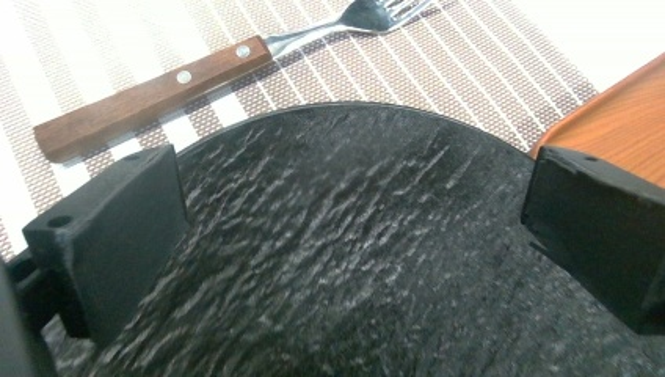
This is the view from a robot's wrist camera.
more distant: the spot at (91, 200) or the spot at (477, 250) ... the spot at (477, 250)
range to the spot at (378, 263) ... 12.1 cm
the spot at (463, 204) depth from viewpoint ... 12.5 cm
